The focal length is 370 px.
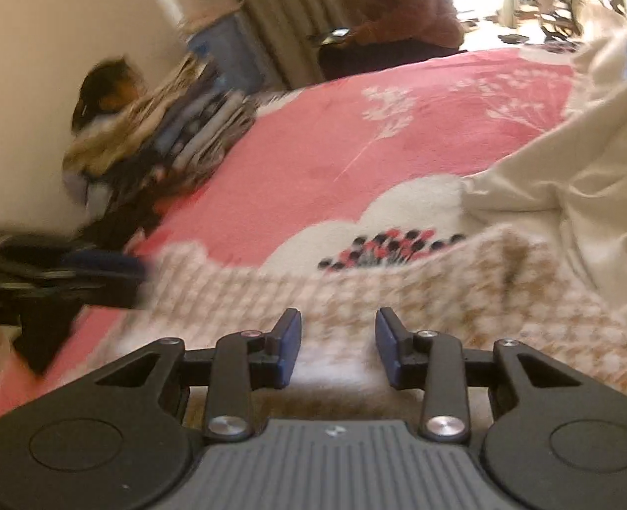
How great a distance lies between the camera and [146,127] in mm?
456

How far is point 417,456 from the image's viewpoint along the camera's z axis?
0.049 m

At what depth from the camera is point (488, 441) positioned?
0.165 feet

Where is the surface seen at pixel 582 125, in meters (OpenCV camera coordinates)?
(0.175, -0.086, 0.184)

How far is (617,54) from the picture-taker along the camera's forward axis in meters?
0.241

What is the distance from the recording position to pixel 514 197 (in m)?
0.219

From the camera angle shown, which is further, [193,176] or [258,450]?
[193,176]

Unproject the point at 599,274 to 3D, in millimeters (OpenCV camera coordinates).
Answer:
(143, 10, 145)

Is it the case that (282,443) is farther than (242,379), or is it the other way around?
(242,379)

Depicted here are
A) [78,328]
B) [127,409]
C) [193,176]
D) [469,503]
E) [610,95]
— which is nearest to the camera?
[469,503]

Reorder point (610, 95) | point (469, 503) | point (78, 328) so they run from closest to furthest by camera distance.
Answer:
1. point (469, 503)
2. point (610, 95)
3. point (78, 328)

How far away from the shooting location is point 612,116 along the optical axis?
0.534 feet

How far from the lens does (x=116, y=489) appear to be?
40 mm

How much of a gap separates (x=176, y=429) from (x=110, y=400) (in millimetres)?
17

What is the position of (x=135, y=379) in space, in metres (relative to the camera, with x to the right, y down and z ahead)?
(-0.044, 0.030, 0.080)

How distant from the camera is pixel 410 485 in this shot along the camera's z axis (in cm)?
4.3

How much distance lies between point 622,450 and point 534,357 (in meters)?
0.038

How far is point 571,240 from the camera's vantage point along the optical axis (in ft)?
0.573

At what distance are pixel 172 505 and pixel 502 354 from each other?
79 mm

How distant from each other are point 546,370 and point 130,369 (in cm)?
9.8

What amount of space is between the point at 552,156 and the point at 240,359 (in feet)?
0.758

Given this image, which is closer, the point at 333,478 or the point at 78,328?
the point at 333,478

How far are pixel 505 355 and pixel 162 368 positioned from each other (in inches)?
3.25
